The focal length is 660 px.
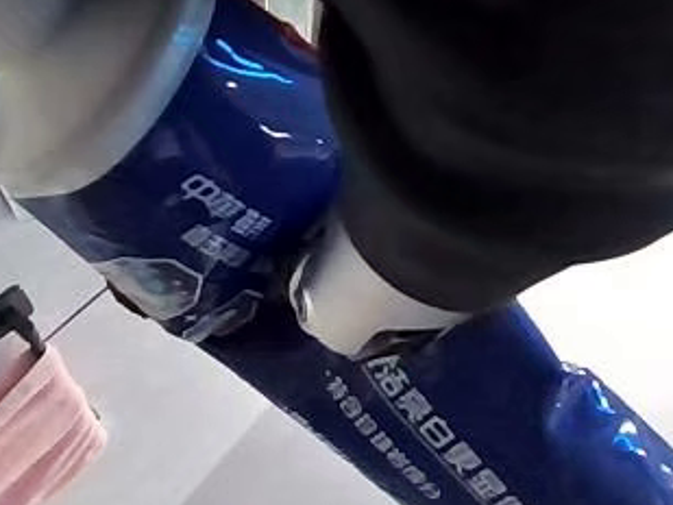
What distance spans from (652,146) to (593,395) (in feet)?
0.267

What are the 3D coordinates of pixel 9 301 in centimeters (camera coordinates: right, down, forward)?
(-35.6, 5.4, 70.4)

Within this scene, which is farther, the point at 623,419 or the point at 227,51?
the point at 623,419

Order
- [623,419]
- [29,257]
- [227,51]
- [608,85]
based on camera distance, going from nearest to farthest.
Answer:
[608,85] < [227,51] < [623,419] < [29,257]

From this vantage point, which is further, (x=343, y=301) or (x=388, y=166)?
(x=343, y=301)

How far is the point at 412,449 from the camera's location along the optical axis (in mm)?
129

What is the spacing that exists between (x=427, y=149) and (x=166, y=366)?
1056mm

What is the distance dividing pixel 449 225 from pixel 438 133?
0.011m

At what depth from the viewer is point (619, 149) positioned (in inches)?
2.35

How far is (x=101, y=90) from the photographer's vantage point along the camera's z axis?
0.091 meters

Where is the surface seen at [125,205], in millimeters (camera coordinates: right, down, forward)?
(-33, -7, 101)

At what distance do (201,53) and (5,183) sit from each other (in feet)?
0.123

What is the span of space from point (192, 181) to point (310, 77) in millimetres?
25

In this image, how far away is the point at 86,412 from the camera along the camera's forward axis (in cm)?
89.0

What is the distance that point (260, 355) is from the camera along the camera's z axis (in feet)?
0.407

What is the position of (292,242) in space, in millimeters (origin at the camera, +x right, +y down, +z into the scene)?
(-8, -2, 111)

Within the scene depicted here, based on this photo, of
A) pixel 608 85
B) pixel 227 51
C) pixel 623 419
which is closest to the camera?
pixel 608 85

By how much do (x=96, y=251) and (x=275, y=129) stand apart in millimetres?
36

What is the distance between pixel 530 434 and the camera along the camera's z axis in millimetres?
123

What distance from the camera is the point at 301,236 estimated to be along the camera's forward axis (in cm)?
11.0

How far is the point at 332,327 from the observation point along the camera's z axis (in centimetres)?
10.7

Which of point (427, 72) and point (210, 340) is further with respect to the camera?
point (210, 340)

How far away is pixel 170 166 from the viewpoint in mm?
100
